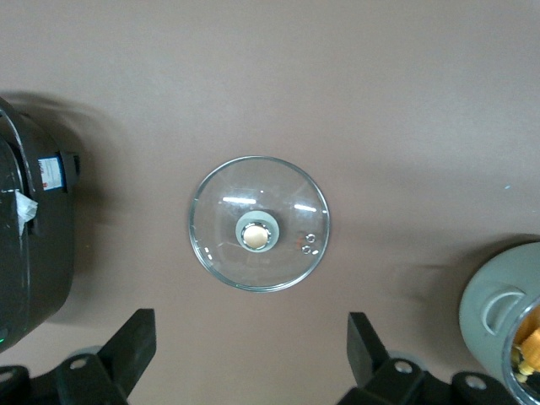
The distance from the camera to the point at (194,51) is 509 mm.
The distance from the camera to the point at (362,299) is 586 mm.
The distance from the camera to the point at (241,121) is 529 mm.
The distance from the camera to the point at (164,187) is 559 mm.
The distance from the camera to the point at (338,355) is 613 mm.
